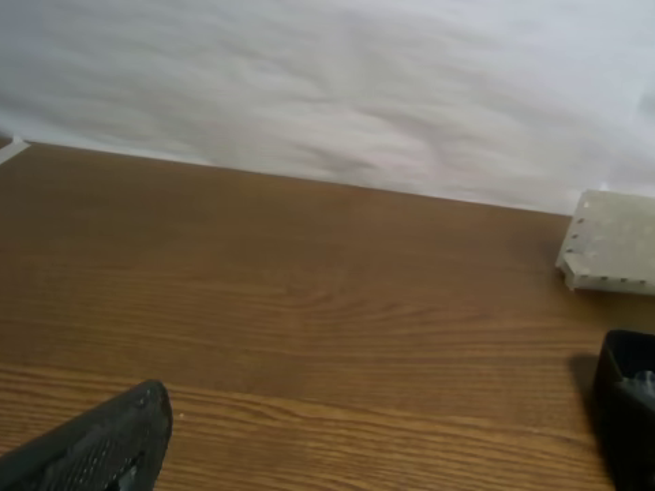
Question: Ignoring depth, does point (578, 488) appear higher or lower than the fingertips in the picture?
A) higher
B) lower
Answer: B

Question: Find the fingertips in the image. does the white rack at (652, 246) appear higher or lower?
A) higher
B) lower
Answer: A

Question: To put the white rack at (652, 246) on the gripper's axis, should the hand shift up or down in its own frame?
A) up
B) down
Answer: B

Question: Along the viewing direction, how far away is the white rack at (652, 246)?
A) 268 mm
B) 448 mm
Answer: B

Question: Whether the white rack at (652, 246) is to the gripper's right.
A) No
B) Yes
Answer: B

